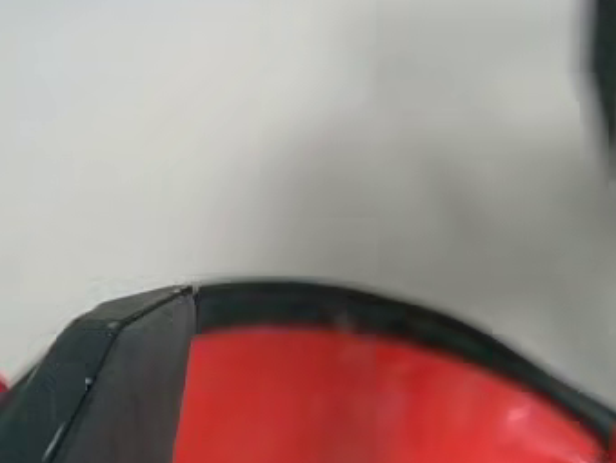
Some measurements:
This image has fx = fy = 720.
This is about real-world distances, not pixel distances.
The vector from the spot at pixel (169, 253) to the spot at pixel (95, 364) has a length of 19.6 centimetres.
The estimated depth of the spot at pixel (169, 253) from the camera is 26.6 centimetres.
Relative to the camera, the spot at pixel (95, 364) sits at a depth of 7.2 centimetres.
